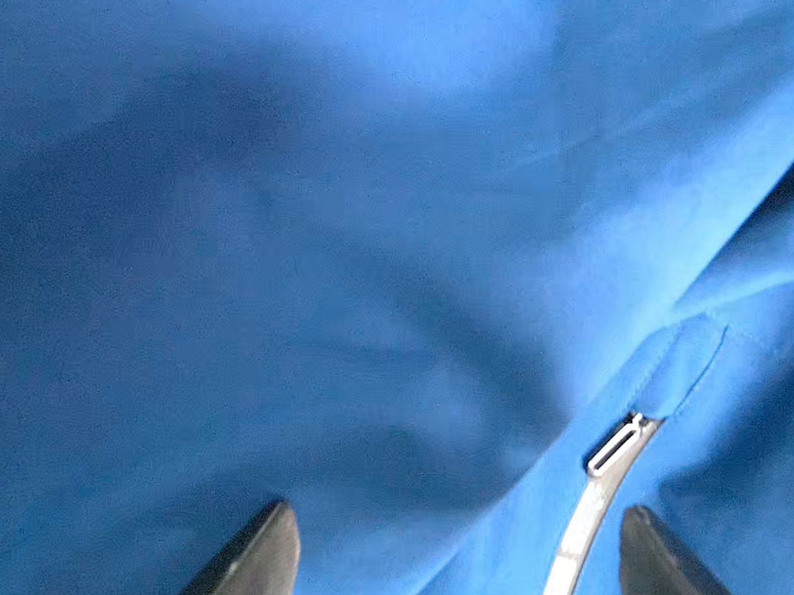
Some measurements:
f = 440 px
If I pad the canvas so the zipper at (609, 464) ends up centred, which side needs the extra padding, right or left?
right

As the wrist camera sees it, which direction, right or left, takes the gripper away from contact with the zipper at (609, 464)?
left

